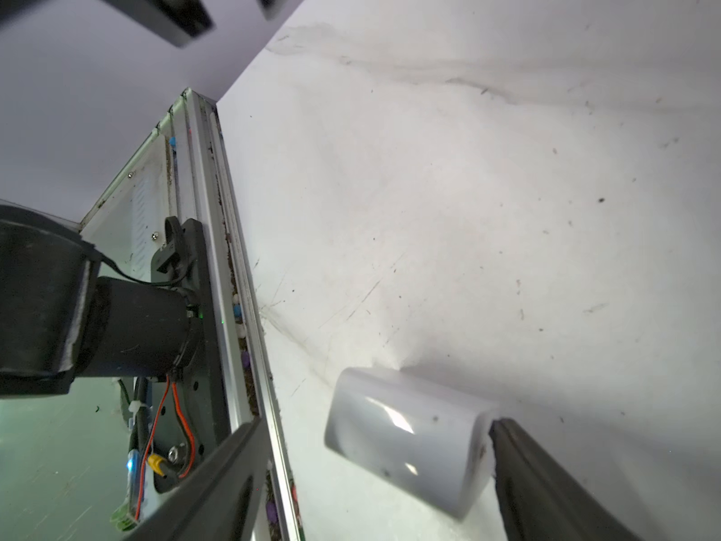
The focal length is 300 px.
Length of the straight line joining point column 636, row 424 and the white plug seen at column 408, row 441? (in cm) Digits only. 8.2
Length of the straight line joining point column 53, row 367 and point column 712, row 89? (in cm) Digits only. 32.3
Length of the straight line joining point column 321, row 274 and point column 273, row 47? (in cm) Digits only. 25.7
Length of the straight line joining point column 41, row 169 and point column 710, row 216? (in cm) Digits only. 64.7
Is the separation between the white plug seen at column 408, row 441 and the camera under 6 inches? yes
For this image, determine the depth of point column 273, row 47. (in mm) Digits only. 317
